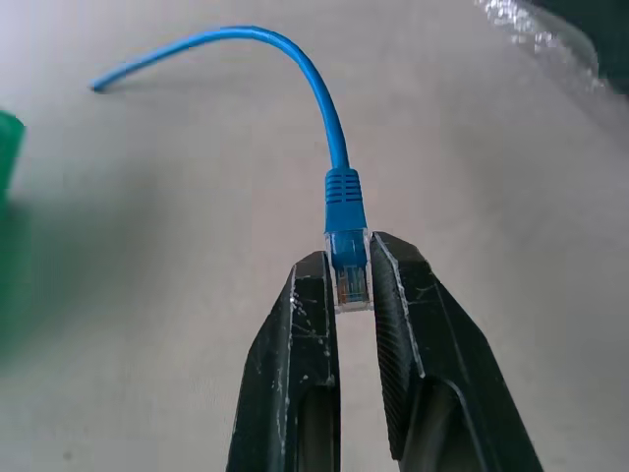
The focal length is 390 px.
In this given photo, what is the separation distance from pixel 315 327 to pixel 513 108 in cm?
15.1

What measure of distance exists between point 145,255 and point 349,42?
0.492ft

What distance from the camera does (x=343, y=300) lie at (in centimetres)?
9.1

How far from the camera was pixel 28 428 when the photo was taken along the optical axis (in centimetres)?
11.5

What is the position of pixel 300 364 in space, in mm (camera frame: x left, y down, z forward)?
(2, 20, 61)

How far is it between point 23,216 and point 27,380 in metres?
0.075

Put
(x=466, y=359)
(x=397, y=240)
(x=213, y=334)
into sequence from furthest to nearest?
(x=213, y=334), (x=397, y=240), (x=466, y=359)

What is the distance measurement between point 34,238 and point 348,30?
0.602 ft

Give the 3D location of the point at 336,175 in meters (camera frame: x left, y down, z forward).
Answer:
(-0.006, -0.017, 0.108)

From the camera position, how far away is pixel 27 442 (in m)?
0.113

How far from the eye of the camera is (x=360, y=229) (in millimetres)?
100

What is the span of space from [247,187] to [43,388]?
0.098 metres

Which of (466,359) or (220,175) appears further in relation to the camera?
(220,175)

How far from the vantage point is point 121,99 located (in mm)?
197

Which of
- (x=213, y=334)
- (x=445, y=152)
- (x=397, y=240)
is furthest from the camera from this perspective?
(x=445, y=152)

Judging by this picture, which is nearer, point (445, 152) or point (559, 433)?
point (559, 433)

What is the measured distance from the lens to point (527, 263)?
5.03 inches

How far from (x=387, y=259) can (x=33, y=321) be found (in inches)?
5.10

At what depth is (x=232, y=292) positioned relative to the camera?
13.5cm

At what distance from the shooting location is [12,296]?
143 mm

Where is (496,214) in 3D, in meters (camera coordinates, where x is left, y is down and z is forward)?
(-0.066, -0.008, 0.140)

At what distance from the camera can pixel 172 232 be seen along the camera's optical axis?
15.2cm

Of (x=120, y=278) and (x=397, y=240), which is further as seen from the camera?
(x=120, y=278)
